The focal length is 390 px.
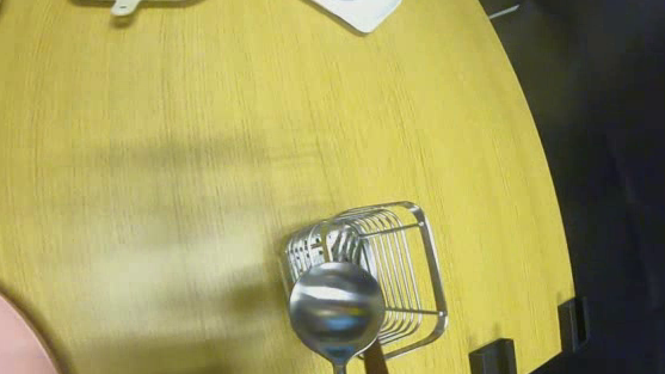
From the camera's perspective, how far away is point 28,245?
230mm

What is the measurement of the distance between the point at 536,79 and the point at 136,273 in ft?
2.746

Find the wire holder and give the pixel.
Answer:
[398,264]

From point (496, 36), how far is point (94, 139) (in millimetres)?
581

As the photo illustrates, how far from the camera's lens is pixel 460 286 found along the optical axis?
1.263ft

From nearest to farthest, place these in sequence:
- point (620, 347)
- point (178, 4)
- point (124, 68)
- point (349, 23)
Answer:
point (124, 68) → point (178, 4) → point (349, 23) → point (620, 347)

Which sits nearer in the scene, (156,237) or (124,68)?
(156,237)

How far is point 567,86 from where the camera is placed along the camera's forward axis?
0.688 m

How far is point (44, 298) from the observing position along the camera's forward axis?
22.4cm

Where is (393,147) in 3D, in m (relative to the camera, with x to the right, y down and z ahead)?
(0.062, -0.048, 0.398)

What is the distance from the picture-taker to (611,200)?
0.669m

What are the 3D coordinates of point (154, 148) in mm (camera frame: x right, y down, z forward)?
(-144, -40, 297)

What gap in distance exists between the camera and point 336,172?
361 millimetres

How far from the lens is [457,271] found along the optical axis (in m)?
0.389

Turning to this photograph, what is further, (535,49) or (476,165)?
(535,49)

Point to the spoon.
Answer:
(337, 311)

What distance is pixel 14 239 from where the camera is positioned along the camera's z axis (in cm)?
22.7

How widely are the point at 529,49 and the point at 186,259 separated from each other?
2.674 ft

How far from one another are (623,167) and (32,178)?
0.900 m
